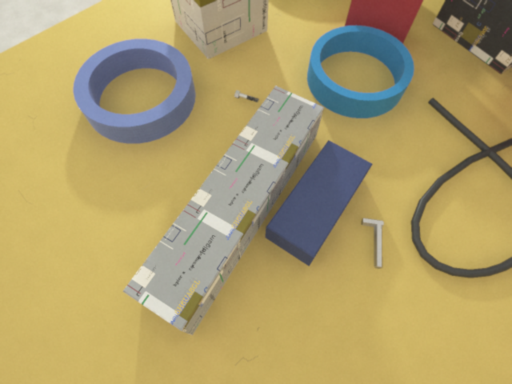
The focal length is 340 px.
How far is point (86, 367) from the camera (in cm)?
22.2
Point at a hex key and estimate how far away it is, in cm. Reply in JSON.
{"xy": [377, 240], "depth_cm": 25.5}
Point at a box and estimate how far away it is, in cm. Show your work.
Position in the image: (226, 212)
Opposite edges: (157, 313), (301, 97)
Size in the image = sqrt((301 - 157)^2 + (313 - 97)^2) = 260 px
True size: about 18.5 cm
Depth = focal length * true size / size in the image = 340 * 18.5 / 260 = 24.2 cm
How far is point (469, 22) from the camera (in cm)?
33.4
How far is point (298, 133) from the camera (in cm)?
25.5
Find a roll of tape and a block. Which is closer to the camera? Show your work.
Roll of tape: at (368, 46), depth: about 33.8 cm
Block: at (317, 202), depth: about 24.7 cm
Depths: 24.7 < 33.8
Closer: block
